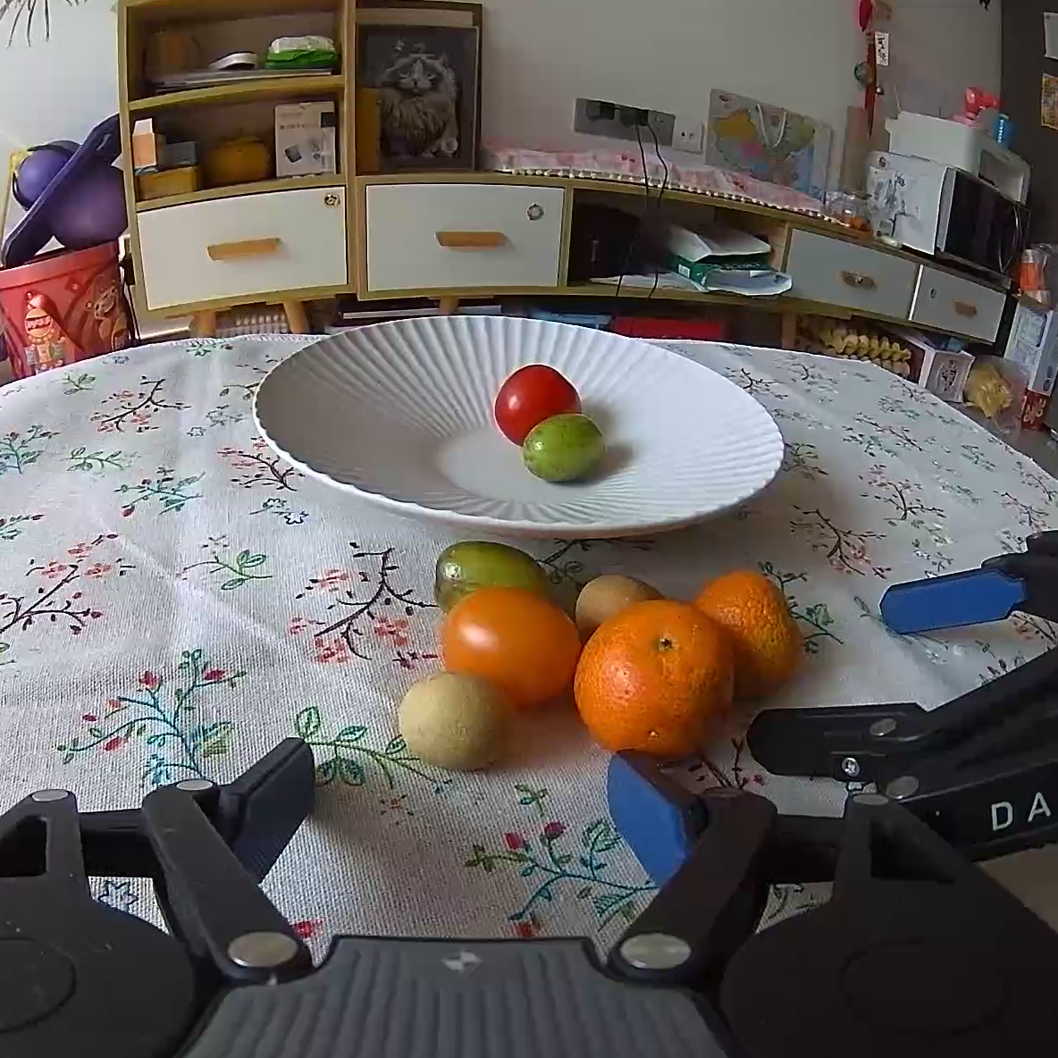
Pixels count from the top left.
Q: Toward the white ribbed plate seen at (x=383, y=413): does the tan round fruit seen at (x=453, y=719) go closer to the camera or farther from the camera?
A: farther
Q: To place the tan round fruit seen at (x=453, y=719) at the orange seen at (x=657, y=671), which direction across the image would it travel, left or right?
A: right
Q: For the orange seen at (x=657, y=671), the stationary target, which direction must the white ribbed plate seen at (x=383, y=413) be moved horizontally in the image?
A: right
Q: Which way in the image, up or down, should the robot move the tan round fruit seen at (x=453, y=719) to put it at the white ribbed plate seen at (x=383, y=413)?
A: up
